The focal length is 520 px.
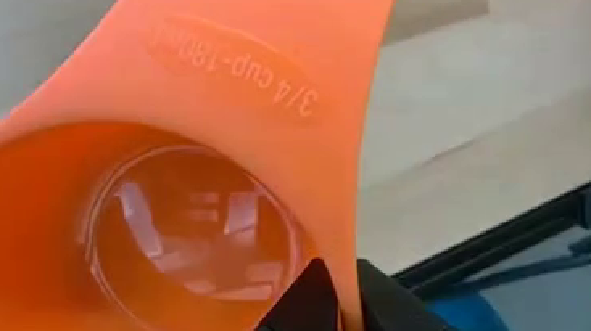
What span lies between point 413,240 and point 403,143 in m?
0.050

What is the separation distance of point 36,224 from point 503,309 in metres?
0.249

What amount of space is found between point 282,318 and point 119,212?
66mm

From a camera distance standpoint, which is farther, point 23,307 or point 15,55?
point 15,55

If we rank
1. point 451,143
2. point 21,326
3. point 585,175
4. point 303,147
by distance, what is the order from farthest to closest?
1. point 585,175
2. point 451,143
3. point 21,326
4. point 303,147

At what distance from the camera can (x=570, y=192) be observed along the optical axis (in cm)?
25.9

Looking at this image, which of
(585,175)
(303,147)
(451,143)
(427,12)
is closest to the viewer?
(303,147)

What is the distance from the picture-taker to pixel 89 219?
4.87 inches

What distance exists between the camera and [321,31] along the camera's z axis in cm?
8.9

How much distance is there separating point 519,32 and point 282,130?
0.171m

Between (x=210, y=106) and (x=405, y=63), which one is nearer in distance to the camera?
(x=210, y=106)

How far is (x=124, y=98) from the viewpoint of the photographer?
0.281 feet

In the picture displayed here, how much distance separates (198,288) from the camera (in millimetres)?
129

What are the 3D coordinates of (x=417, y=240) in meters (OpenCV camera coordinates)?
(0.058, 0.036, 0.246)

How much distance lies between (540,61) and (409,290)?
12.1cm

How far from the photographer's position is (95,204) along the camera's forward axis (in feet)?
0.404

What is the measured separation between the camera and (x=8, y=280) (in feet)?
0.355

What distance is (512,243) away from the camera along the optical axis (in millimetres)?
261

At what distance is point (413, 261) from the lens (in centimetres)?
25.1

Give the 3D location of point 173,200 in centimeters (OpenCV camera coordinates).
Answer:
(-3.0, 0.8, 12.6)

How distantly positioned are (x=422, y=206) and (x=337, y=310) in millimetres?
167

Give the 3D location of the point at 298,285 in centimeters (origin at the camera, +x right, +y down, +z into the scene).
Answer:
(0.1, 2.1, 9.0)

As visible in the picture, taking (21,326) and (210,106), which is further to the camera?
(21,326)
